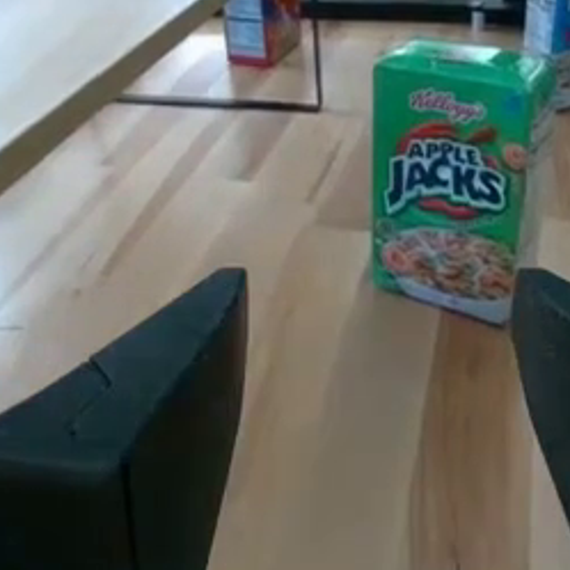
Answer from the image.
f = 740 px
What's the biggest dimension of the green cereal box @ (463,97)? No need to be exact. Use a full sentence. From one end to the other, the green cereal box @ (463,97) is roughly 12 centimetres.
From this vantage point, how far off is the green cereal box @ (463,97)? No need to be exact. Use a full sentence. Along the camera's viewing axis, the green cereal box @ (463,97) is 31 centimetres out.
